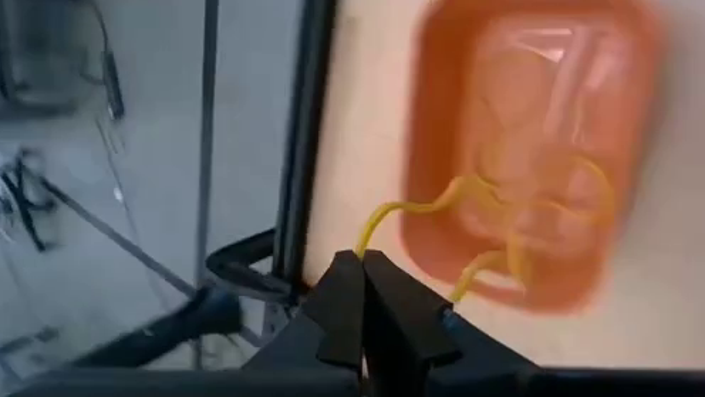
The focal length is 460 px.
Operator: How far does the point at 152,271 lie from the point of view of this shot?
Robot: About 229.7 centimeters from the camera.
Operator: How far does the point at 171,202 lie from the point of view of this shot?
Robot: About 204.7 centimeters from the camera.
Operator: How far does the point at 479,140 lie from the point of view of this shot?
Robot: About 28.3 centimeters from the camera.
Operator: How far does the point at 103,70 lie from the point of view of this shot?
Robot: About 211.1 centimeters from the camera.
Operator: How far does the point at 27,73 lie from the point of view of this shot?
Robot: About 250.3 centimeters from the camera.
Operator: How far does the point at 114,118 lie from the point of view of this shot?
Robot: About 216.7 centimeters from the camera.
